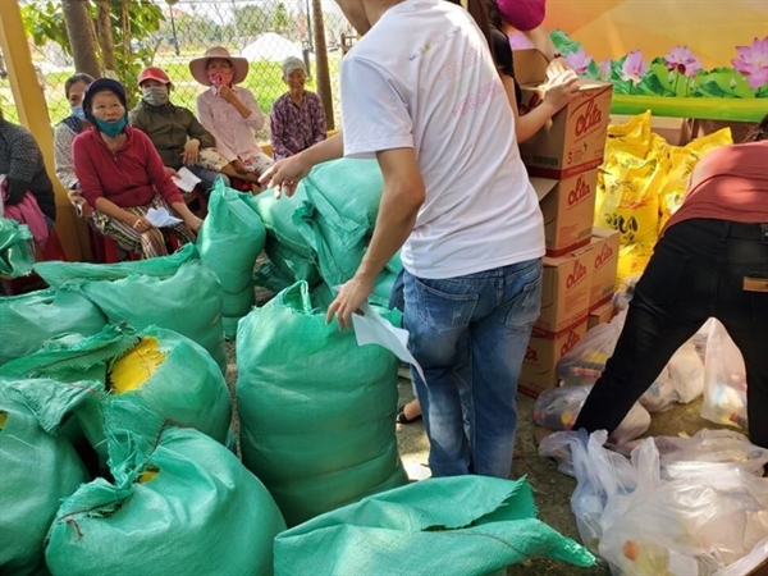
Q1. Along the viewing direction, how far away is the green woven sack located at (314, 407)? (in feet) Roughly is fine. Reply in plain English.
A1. Maybe 9 feet.

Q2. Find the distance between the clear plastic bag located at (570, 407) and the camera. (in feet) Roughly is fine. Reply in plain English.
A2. I'd say 12 feet.

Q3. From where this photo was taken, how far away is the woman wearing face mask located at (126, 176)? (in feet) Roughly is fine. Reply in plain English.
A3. Depth: 16 feet.

